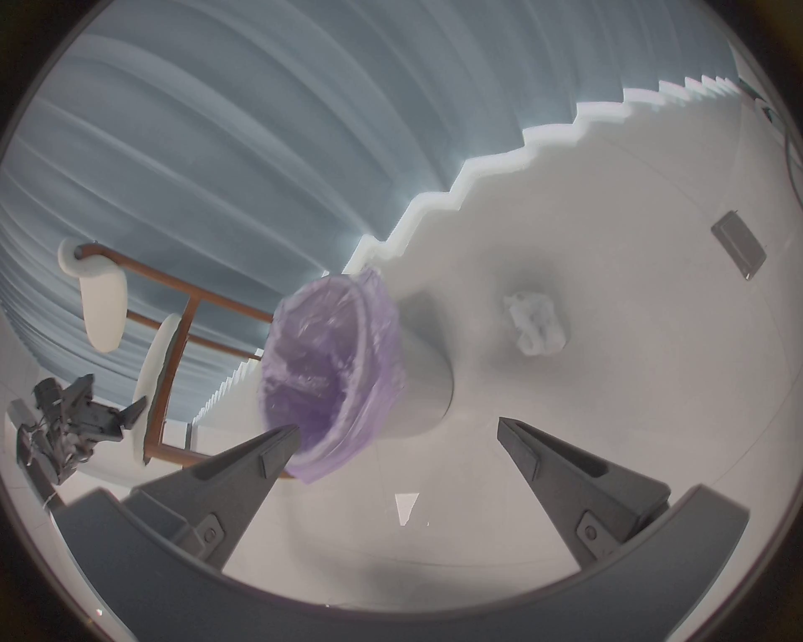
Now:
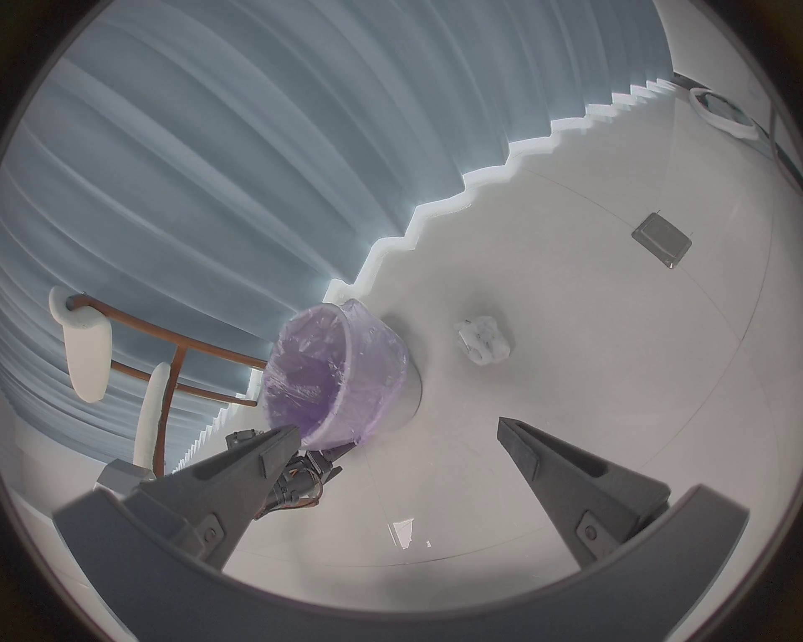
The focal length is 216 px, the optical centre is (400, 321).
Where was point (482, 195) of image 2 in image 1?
[544, 156]
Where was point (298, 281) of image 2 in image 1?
[325, 235]
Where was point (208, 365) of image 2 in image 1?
[227, 318]
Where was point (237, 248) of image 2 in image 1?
[260, 195]
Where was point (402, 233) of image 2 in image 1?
[446, 189]
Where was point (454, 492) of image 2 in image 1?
[467, 496]
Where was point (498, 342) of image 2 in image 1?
[553, 329]
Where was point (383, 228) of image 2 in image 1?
[426, 181]
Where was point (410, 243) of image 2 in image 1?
[455, 201]
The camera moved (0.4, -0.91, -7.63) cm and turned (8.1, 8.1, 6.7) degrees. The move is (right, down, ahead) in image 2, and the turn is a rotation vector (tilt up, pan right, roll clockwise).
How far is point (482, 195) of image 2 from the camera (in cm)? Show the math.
Match in image 1: (544, 156)
Lens distortion: too large to triangulate
Depth by eye ≈ 58.2 cm
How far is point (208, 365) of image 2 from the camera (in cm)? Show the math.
Match in image 1: (227, 318)
Lens distortion: too large to triangulate
Depth by eye ≈ 66.5 cm
